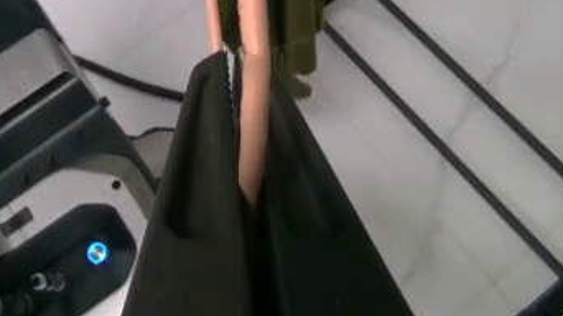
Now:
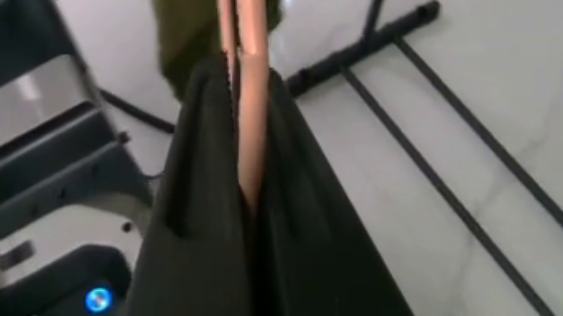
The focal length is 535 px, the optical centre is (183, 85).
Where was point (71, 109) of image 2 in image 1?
[52, 80]
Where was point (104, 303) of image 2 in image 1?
[103, 255]
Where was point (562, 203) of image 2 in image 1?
[525, 121]
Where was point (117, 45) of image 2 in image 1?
[89, 12]
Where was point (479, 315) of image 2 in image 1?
[455, 232]
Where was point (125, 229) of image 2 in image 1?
[115, 186]
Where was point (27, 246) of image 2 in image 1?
[25, 212]
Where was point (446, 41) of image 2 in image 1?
out of view
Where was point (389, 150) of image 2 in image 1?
[362, 88]
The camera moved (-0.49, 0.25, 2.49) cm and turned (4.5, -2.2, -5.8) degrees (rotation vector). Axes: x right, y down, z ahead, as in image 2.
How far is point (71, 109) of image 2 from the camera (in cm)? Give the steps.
Same point in image 1: (52, 80)
Lens distortion: small
With the camera's turn undone = (52, 80) rotated by (-4.5, 2.2, 5.8) degrees = (72, 110)
Parallax in x = 72 - 71 = 1 px, too small to triangulate
Depth by eye ≈ 41.8 cm
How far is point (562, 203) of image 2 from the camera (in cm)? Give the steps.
Same point in image 1: (525, 121)
Lens distortion: too large to triangulate
Depth by eye ≈ 97.7 cm
